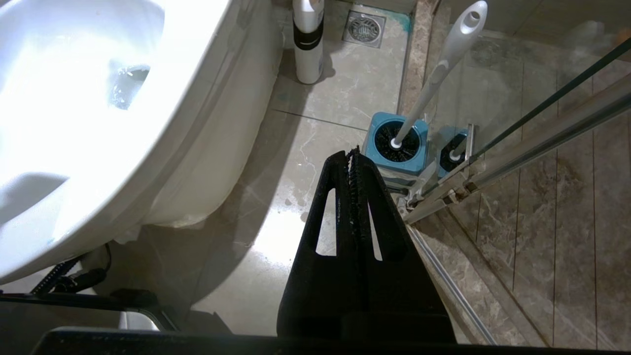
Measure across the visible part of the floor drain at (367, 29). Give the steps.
Physical size ≈ 9.7 cm
Opposite edges: (346, 25), (382, 32)
Size in pixels = √((382 − 346)² + (32 − 25)²) = 37 px
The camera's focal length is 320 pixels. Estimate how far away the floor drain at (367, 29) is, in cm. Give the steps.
Distance = focal length × physical size / size in pixels = 320 × 9.7 / 37 = 83.9 cm
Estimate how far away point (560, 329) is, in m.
0.602
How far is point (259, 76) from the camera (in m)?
0.638
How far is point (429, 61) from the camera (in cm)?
73.0
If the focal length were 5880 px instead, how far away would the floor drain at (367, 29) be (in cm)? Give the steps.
Distance = focal length × physical size / size in pixels = 5880 × 9.7 / 37 = 1541.5 cm
